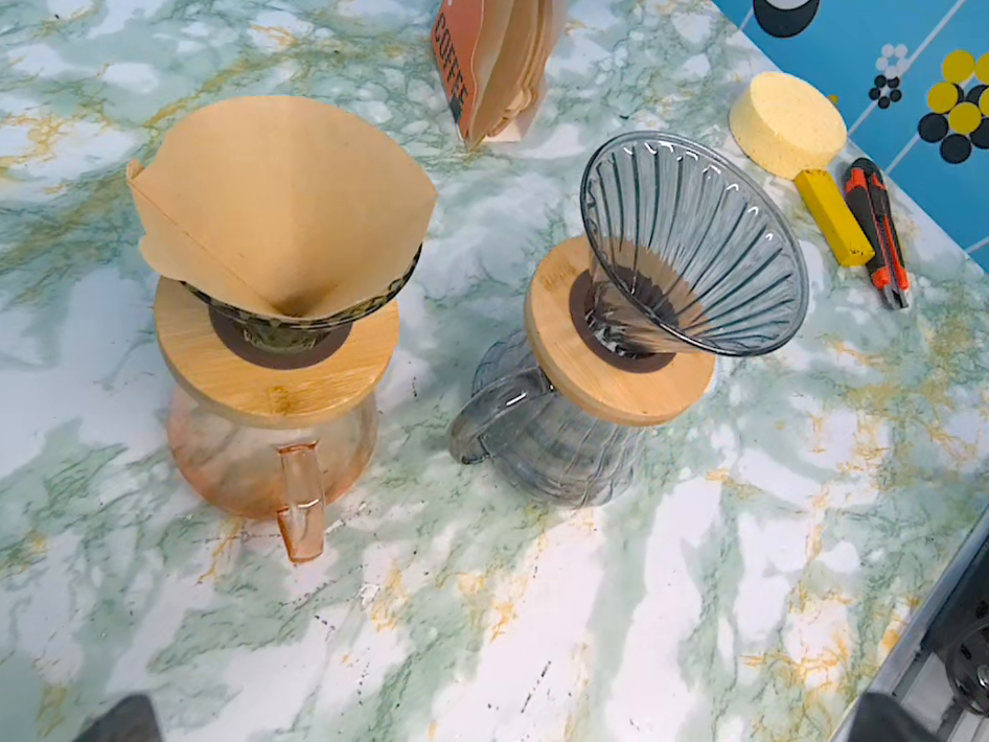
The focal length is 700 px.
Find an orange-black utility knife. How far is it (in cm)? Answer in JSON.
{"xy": [878, 234], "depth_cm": 61.5}
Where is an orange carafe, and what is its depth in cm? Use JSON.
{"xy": [267, 451], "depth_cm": 30.1}
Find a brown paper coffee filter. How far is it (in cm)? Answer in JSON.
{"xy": [280, 201], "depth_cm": 28.7}
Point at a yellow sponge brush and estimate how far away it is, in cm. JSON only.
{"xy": [787, 119], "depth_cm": 63.1}
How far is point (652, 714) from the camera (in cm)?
36.2
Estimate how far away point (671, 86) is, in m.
0.663
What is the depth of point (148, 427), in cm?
35.9
